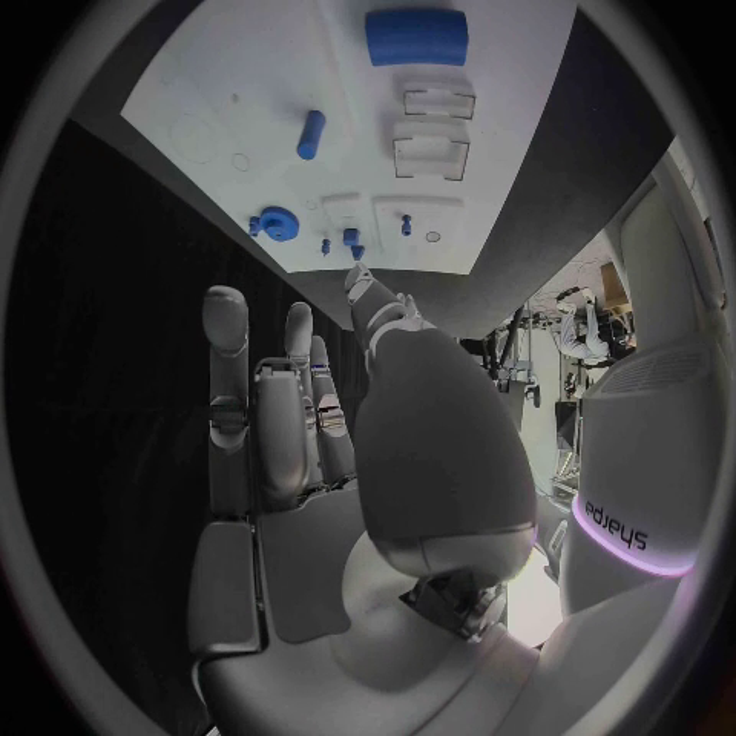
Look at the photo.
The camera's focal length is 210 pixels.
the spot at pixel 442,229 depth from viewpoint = 0.24 m
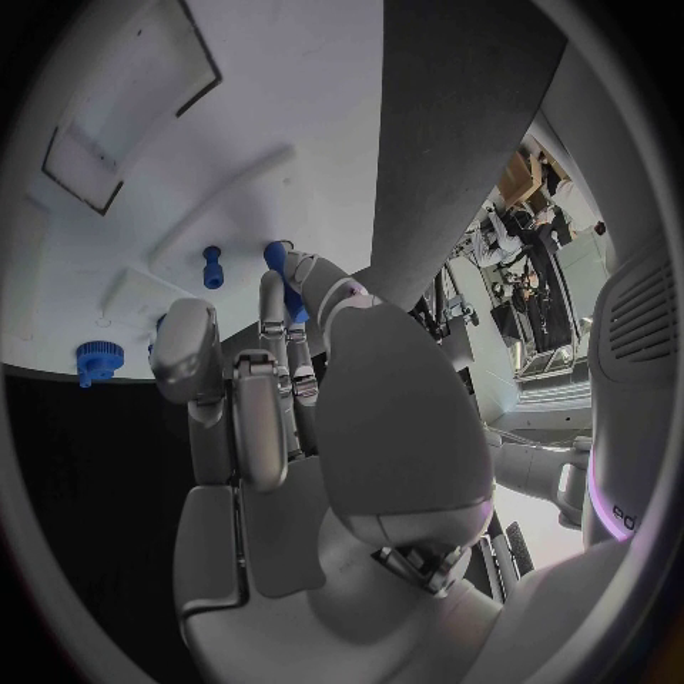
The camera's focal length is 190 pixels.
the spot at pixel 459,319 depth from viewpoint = 1.40 m
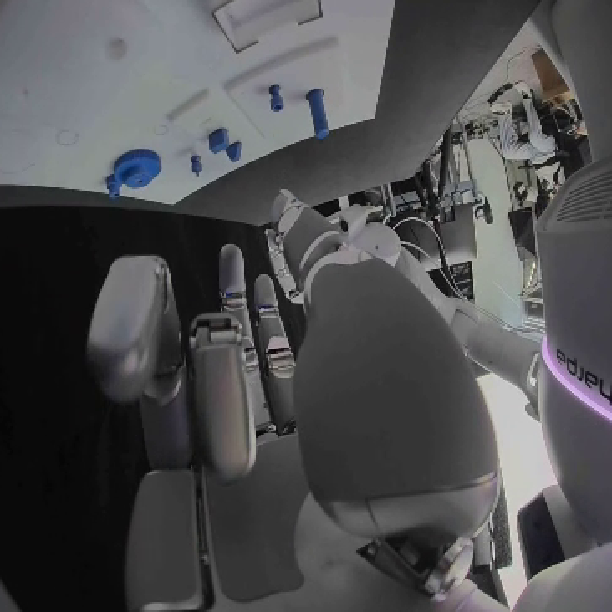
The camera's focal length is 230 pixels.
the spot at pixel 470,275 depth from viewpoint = 2.55 m
